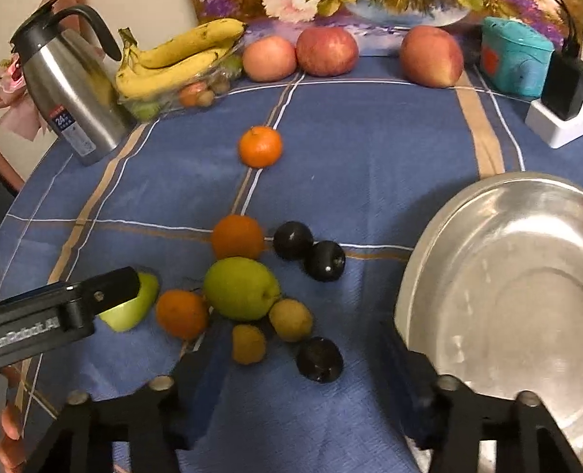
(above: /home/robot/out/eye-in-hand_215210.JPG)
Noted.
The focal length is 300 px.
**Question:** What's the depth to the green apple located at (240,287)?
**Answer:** Estimated at 165 mm.

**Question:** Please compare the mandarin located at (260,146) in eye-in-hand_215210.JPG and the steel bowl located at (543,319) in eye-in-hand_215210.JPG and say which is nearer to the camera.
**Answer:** Should be the steel bowl.

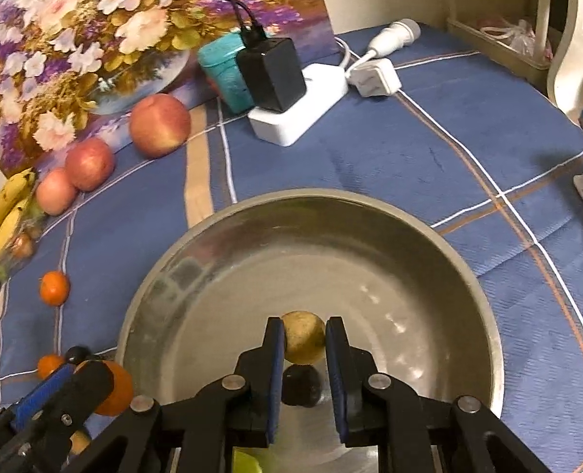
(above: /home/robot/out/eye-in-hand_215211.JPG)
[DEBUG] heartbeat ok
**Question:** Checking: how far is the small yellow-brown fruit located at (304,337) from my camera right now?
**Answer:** It's roughly 117 mm from the lens.

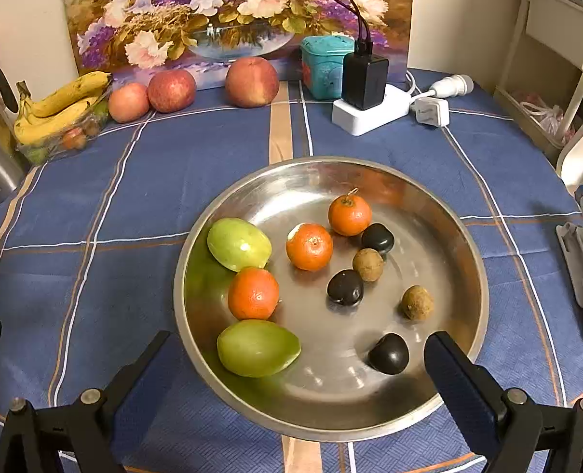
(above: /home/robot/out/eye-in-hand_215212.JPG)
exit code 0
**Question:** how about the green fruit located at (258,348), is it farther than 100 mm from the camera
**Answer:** Yes.

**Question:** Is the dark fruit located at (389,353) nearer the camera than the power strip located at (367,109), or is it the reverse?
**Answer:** The dark fruit is closest.

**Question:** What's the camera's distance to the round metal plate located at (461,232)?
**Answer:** Somewhere near 213 mm.

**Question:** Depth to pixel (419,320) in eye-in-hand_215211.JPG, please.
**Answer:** Roughly 158 mm from the viewpoint.

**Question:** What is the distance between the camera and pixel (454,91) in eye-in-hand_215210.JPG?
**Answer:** Looks like 267 mm.

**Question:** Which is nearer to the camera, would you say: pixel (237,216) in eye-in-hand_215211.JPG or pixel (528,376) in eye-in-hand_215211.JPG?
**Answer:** Pretty sure it's pixel (528,376) in eye-in-hand_215211.JPG.

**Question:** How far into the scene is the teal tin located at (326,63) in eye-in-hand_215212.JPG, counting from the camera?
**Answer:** The teal tin located at (326,63) in eye-in-hand_215212.JPG sits about 346 mm away.

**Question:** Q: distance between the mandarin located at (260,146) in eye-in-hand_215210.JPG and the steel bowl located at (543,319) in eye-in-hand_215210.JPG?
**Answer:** Roughly 254 mm in a straight line.

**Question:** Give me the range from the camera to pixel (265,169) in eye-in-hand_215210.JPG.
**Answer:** It's 258 mm away.

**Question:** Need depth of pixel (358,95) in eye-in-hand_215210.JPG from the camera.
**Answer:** It's about 291 mm away.

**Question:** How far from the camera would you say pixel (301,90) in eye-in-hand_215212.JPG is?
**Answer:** It's about 418 mm away.

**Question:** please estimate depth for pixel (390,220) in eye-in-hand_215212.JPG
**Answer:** That's 258 mm.

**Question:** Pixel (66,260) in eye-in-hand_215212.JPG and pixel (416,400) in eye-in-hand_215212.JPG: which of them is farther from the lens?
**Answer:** I'd go with pixel (66,260) in eye-in-hand_215212.JPG.

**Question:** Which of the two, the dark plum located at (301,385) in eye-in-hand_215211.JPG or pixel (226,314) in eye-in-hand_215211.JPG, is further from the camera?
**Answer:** Pixel (226,314) in eye-in-hand_215211.JPG, by depth.

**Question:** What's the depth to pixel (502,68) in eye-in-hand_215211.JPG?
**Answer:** Roughly 277 mm from the viewpoint.

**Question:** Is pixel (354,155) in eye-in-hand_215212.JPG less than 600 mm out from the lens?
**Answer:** Yes.

